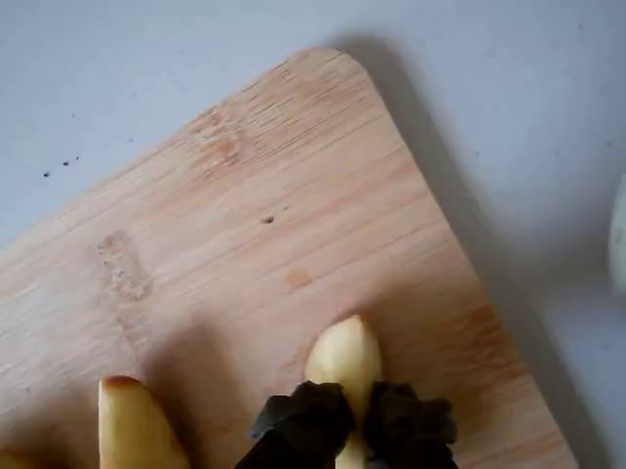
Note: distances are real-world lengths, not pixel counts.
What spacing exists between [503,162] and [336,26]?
70 millimetres

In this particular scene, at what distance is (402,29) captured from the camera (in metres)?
0.109

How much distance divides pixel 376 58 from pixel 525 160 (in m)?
0.058

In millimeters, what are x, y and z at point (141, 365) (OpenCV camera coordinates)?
(-54, 41, 128)

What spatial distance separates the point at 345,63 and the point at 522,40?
55 mm

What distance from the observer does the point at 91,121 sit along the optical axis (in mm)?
134

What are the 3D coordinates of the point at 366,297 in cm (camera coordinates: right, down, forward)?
(2.6, 1.3, 11.1)

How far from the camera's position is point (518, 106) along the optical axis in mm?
106

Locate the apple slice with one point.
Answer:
(342, 357)

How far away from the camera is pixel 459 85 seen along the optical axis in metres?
0.108

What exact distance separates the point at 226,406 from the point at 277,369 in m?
0.024

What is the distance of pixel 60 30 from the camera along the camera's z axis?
5.19 inches

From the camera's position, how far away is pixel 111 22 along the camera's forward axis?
12.9 centimetres

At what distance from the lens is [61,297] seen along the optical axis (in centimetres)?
13.2

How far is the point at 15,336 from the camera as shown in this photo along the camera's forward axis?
0.138m
